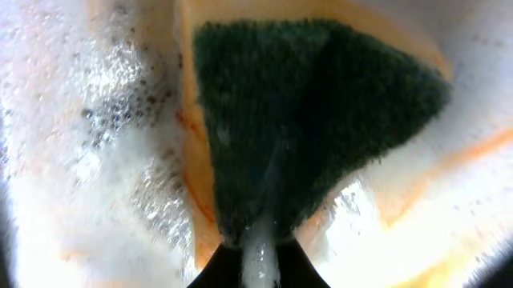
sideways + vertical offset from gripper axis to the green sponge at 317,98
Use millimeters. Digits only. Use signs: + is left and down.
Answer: -19, -50
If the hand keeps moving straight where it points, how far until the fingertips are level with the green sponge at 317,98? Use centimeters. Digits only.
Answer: 0.8
